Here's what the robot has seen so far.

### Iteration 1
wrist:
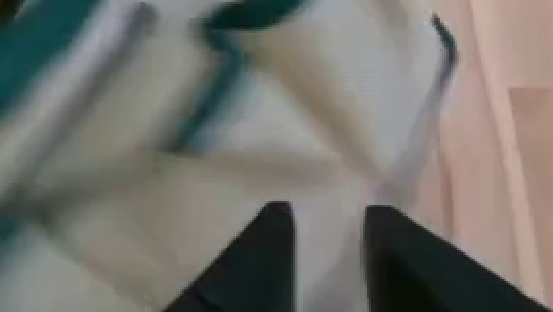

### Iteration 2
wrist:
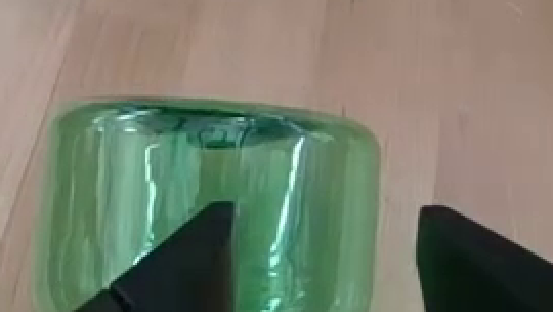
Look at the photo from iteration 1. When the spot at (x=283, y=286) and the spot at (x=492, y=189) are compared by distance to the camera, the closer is the spot at (x=283, y=286).
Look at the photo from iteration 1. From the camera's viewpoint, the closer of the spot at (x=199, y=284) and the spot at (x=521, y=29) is the spot at (x=199, y=284).
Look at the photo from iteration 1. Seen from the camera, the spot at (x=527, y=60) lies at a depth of 0.402 meters.
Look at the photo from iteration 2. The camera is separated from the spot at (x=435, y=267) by 0.099 meters.
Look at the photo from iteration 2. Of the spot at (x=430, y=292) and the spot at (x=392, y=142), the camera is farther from the spot at (x=392, y=142).
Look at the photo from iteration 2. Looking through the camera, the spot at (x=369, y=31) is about 0.245 meters away.
